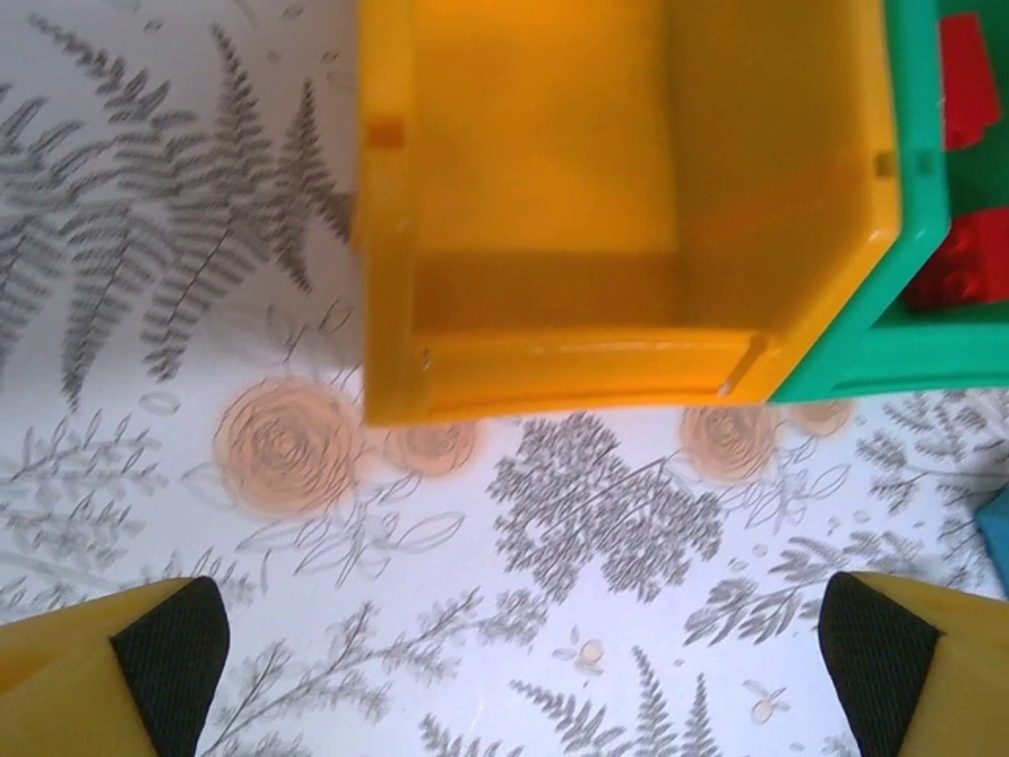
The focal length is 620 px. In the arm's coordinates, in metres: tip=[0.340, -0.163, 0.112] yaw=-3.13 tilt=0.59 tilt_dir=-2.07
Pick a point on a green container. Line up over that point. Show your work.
Green container: pixel (877, 347)
Spot straight below the gripper: (422, 511)
Offset right in the picture ≈ 0.128 m
Offset up in the picture ≈ 0.047 m
Picture right, in the arm's axes = (cos(yaw), sin(yaw)) = (cos(-3.13), sin(-3.13)) = (-1.000, -0.012)
Picture up, in the arm's axes = (-sin(yaw), cos(yaw)) = (0.012, -1.000)
Move = offset right * picture right + offset up * picture up = 0.128 * (-1.000, -0.012) + 0.047 * (0.012, -1.000) = (-0.127, -0.049) m
Goal = tip + move = (0.340, -0.163) + (-0.127, -0.049) = (0.213, -0.212) m
Length of the move = sqrt((-0.127)^2 + (-0.049)^2) = 0.136 m
Lined up before the move (within 0.02 m)? 0.136 >= 0.02, so no
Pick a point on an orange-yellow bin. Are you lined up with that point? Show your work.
Orange-yellow bin: pixel (628, 201)
Spot straight below the gripper: (422, 511)
Offset right in the picture ≈ 0.070 m
Offset up in the picture ≈ 0.100 m
Picture right, in the arm's axes = (cos(yaw), sin(yaw)) = (cos(-3.13), sin(-3.13)) = (-1.000, -0.012)
Picture up, in the arm's axes = (-sin(yaw), cos(yaw)) = (0.012, -1.000)
Move = offset right * picture right + offset up * picture up = 0.070 * (-1.000, -0.012) + 0.100 * (0.012, -1.000) = (-0.069, -0.101) m
Goal = tip + move = (0.340, -0.163) + (-0.069, -0.101) = (0.271, -0.264) m
Length of the move = sqrt((-0.069)^2 + (-0.101)^2) = 0.122 m
Lined up (within 0.02 m)? 0.122 >= 0.02, so no
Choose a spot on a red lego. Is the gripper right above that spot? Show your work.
Red lego: pixel (965, 272)
Spot straight below the gripper: (422, 511)
Offset right in the picture ≈ 0.189 m
Offset up in the picture ≈ 0.076 m
Picture right, in the arm's axes = (cos(yaw), sin(yaw)) = (cos(-3.13), sin(-3.13)) = (-1.000, -0.012)
Picture up, in the arm's axes = (-sin(yaw), cos(yaw)) = (0.012, -1.000)
Move = offset right * picture right + offset up * picture up = 0.189 * (-1.000, -0.012) + 0.076 * (0.012, -1.000) = (-0.188, -0.078) m
Goal = tip + move = (0.340, -0.163) + (-0.188, -0.078) = (0.152, -0.241) m
Length of the move = sqrt((-0.188)^2 + (-0.078)^2) = 0.204 m
Lined up (within 0.02 m)? 0.204 >= 0.02, so no
